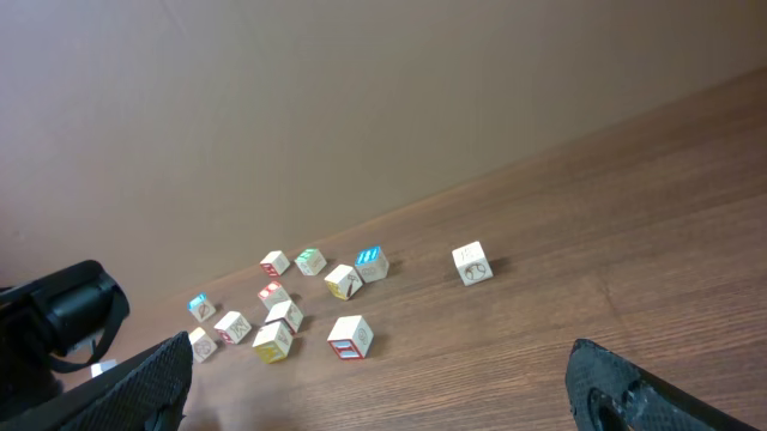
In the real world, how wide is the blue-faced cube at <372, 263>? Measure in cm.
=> 3.5 centimetres
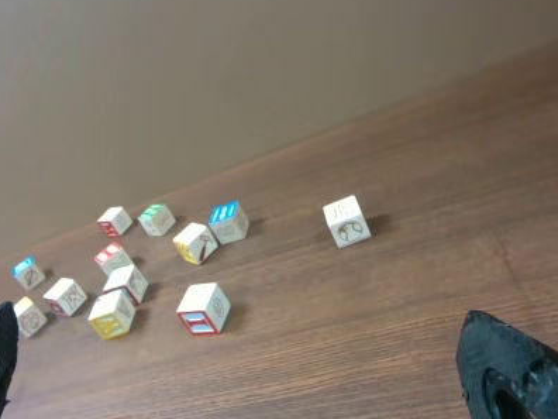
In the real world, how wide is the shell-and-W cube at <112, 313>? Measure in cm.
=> 4.2 centimetres
